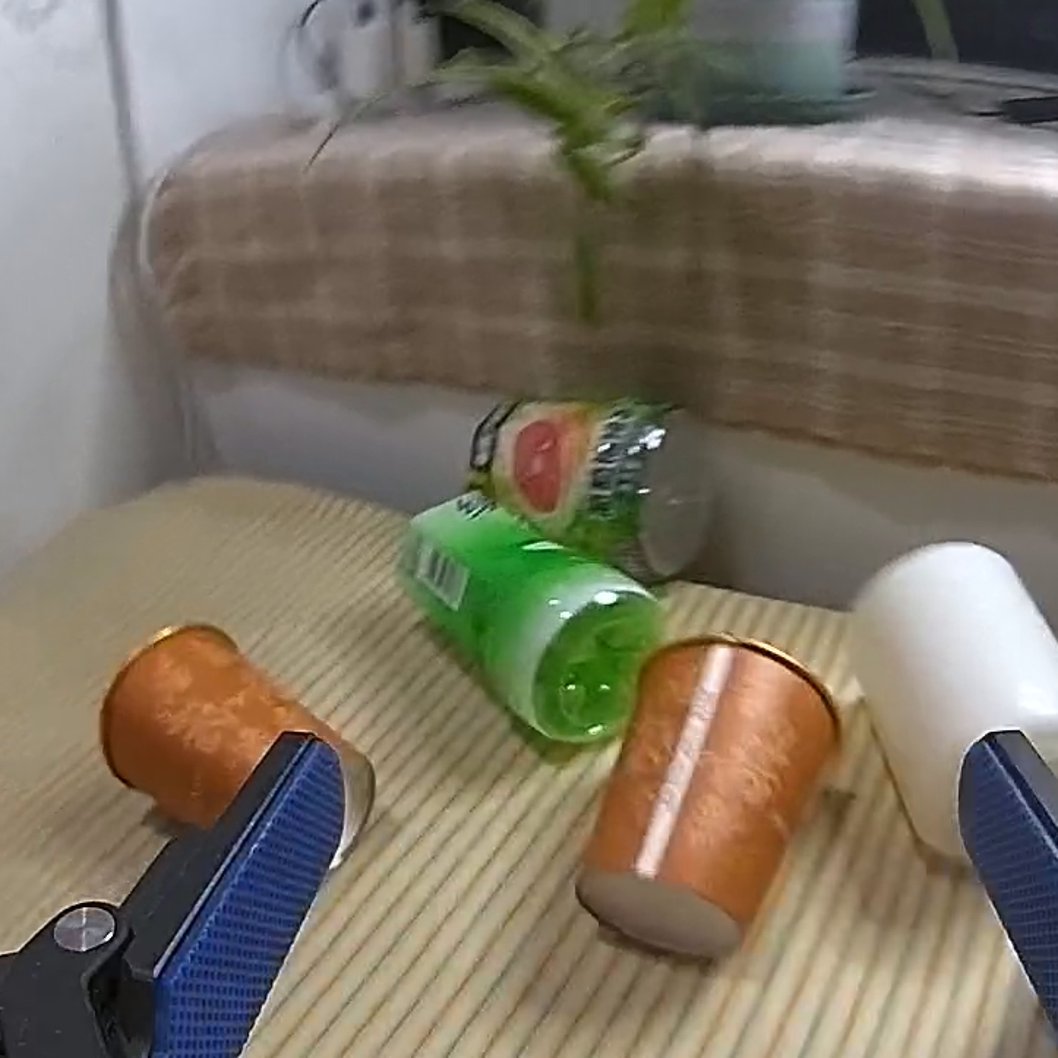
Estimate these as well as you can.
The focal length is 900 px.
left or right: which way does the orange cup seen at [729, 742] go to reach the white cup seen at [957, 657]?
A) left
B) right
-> B) right
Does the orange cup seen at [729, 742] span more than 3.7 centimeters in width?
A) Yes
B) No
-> A) Yes
